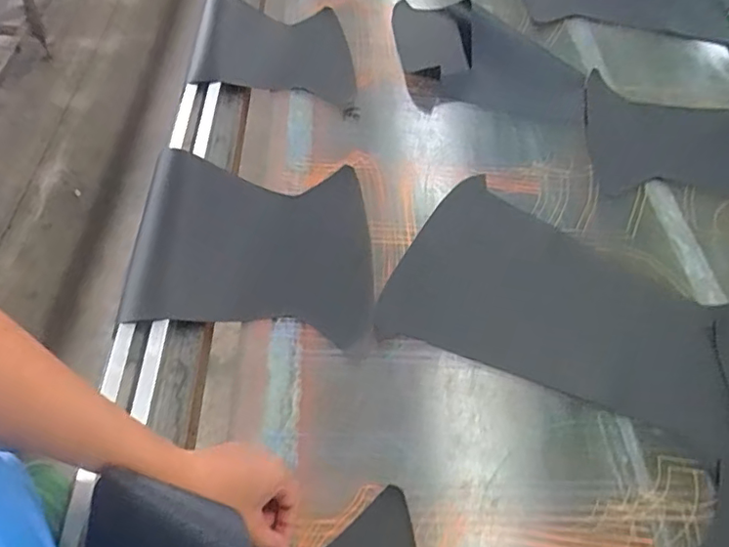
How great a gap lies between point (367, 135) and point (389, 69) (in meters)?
0.188

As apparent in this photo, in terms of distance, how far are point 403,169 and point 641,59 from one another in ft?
2.183

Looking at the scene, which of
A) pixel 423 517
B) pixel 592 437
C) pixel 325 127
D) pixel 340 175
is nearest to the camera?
pixel 423 517

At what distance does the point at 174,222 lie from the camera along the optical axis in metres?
0.776

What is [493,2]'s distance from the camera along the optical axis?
113.1 cm

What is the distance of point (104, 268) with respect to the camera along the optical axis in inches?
64.13

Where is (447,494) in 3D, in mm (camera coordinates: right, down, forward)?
(80, 214, 549)

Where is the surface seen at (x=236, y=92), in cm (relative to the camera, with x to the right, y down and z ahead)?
(-19.9, -28.3, 88.5)

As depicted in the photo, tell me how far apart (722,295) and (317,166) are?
563mm

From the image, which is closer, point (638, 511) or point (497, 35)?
point (638, 511)

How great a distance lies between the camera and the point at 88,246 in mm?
1661

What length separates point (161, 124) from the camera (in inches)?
69.74

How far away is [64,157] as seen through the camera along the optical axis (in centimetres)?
173.6

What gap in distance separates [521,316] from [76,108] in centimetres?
168.5

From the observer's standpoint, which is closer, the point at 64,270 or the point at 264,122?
the point at 264,122

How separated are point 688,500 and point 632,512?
0.193ft

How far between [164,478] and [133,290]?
408 millimetres

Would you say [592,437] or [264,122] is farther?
[264,122]

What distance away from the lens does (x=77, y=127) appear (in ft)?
5.888

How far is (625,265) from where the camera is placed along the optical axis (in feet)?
2.461

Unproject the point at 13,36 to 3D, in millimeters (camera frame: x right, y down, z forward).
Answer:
(-1181, -797, 1906)

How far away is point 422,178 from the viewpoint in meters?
0.820

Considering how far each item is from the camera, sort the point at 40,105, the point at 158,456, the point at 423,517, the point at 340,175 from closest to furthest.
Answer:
the point at 158,456 < the point at 423,517 < the point at 340,175 < the point at 40,105
